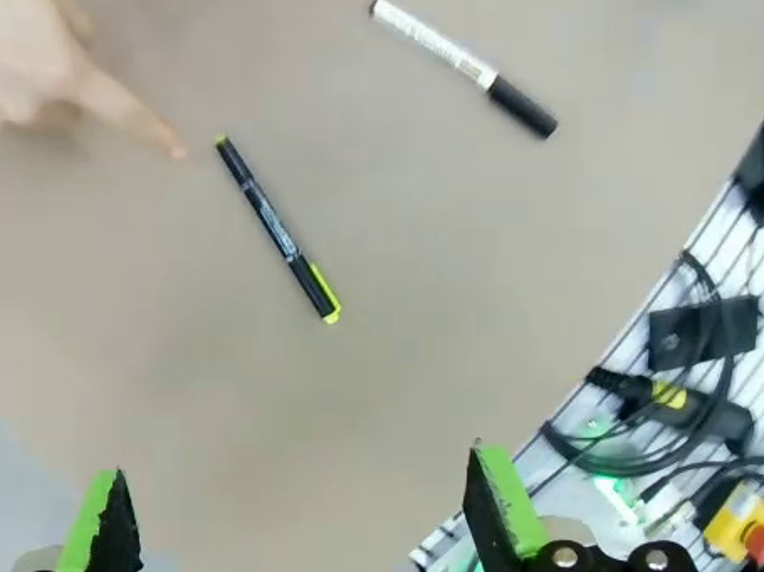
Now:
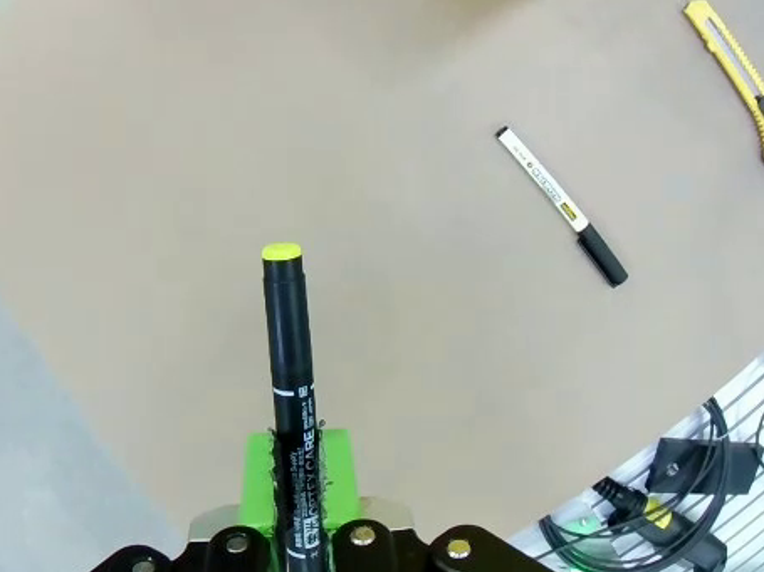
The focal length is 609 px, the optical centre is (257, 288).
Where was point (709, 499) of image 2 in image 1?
[718, 364]
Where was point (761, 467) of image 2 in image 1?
[761, 317]
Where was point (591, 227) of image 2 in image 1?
[501, 79]
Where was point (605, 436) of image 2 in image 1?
[587, 310]
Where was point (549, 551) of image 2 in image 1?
[565, 464]
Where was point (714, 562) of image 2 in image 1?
[743, 430]
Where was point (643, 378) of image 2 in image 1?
[610, 233]
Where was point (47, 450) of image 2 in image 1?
[29, 510]
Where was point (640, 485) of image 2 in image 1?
[642, 368]
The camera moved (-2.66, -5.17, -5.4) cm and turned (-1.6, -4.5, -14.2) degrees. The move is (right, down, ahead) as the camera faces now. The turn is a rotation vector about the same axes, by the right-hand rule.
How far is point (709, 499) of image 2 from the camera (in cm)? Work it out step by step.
In image 1: (718, 364)
Lens distortion: too large to triangulate
Estimated depth ~ 51.5 cm
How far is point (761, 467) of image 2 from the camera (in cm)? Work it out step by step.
In image 1: (761, 317)
Lens distortion: too large to triangulate
Estimated depth ~ 50.7 cm
